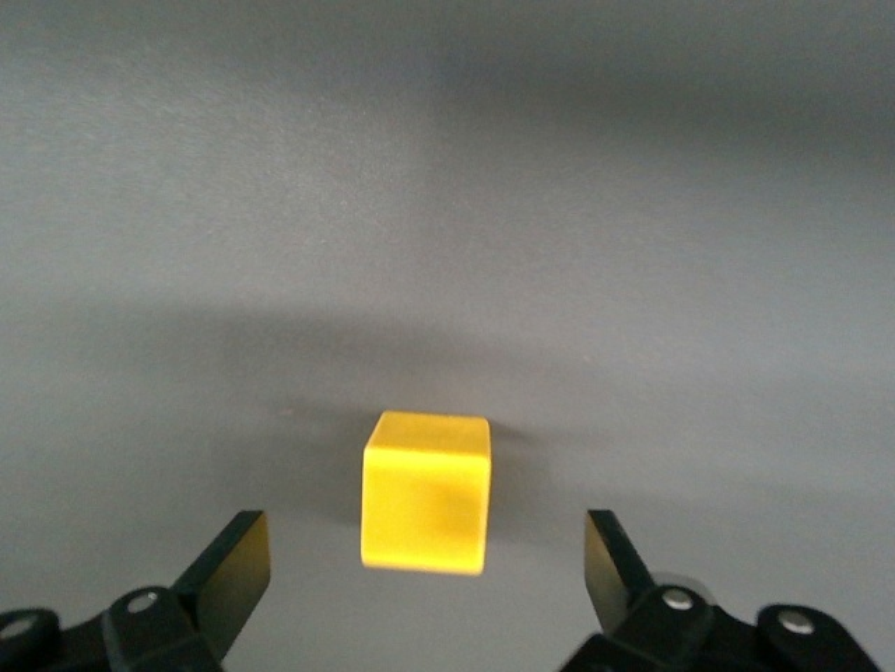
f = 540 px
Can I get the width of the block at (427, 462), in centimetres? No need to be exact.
About 5 centimetres.
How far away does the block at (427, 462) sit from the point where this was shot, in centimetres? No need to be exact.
About 21 centimetres.
